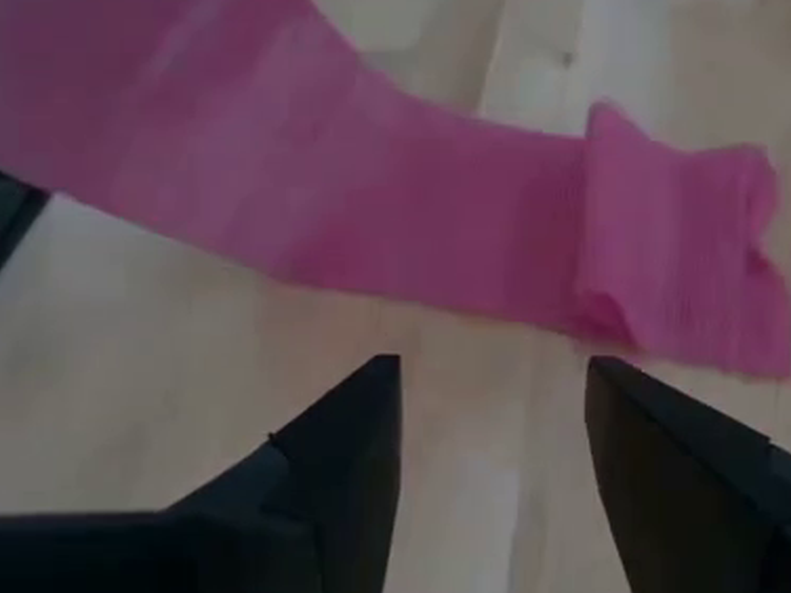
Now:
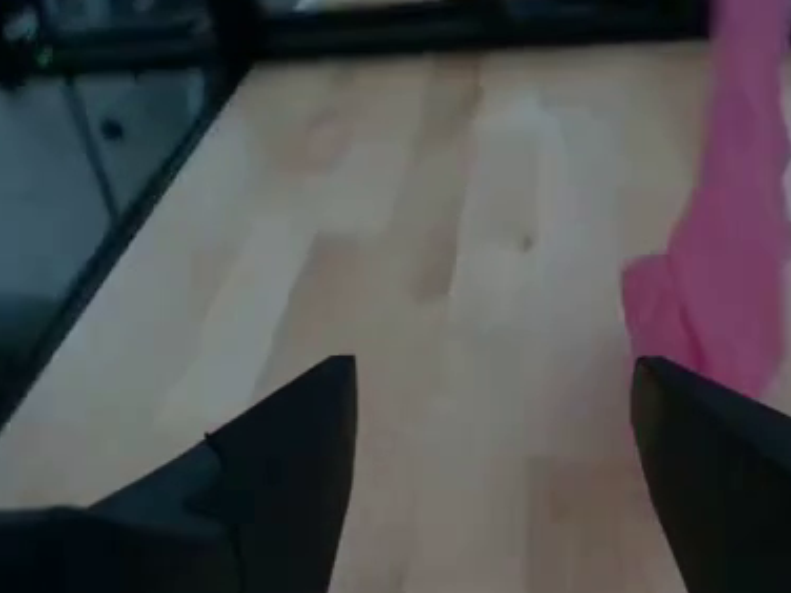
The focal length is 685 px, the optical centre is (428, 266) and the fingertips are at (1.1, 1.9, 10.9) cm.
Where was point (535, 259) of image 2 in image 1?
[574, 78]
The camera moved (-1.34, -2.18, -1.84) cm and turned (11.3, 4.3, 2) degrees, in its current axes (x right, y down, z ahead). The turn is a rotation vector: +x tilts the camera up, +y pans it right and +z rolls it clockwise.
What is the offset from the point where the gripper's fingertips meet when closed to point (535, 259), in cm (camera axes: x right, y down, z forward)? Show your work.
Same point in image 1: (574, 78)
Lens distortion: small
With the camera's turn undone = (574, 78) rotated by (-11.3, -4.3, -2) degrees = (513, 215)
Shift in y = 215 - 259 = -44 px
Pixels from centre = 215 - 266 = -51 px
Depth = (focal length × move down - pixels from centre × move ahead) / shift = (685 × (-2.18) - (-51) × (-1.84)) / (-44) = (-1493.3 - 93.84) / (-44) = -1587.14 / (-44) = 36.1 cm
Right of the camera = (x - centre x) × depth / focal length = (535 - 428) × 36.1 / 685 = 5.6 cm
Down from the camera = (y - centre y) × depth / focal length = (259 - 266) × 36.1 / 685 = -0.4 cm
From the fingertips = (right, down, depth) - fingertips = (5.6, -0.4, 36.1) - (1.1, 1.9, 10.9) = (4.5, -2.3, 25.2) cm
Between the fingers? no
